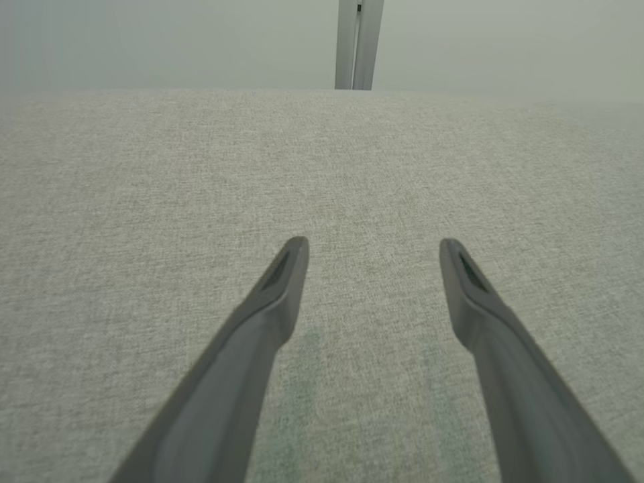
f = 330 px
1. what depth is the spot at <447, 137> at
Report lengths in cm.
Approx. 25.1 cm.
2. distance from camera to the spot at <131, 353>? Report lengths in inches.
Approx. 5.1 in.
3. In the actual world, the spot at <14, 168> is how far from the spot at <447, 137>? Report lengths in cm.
Approx. 29.0 cm.
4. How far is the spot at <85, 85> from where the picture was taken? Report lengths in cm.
Approx. 56.8 cm.
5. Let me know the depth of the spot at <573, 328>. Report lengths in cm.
Approx. 13.6 cm.
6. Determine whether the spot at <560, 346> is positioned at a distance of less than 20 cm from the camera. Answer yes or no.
Yes.
